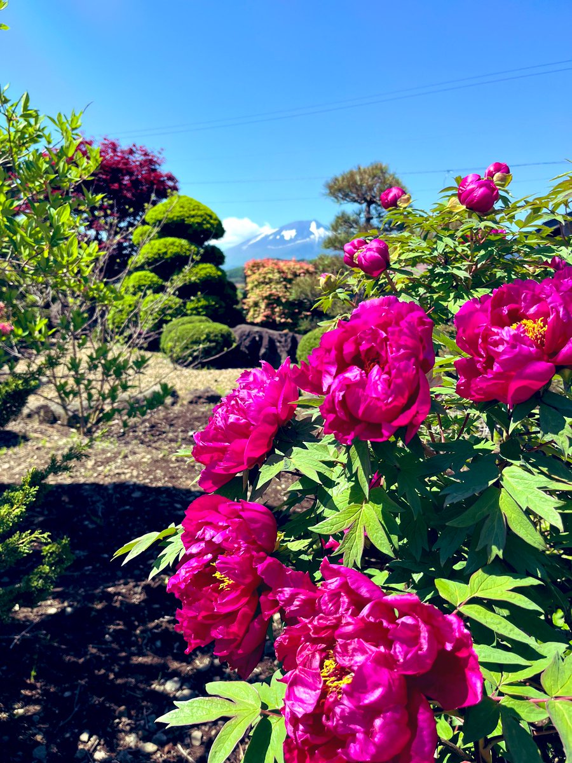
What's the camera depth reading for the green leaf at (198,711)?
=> 621 millimetres
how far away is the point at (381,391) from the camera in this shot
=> 605 millimetres
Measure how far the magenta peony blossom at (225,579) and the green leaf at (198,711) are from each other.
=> 129 millimetres
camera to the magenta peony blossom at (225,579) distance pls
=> 640 millimetres
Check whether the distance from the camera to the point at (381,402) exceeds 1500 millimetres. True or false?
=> false
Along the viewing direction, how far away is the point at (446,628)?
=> 581 millimetres
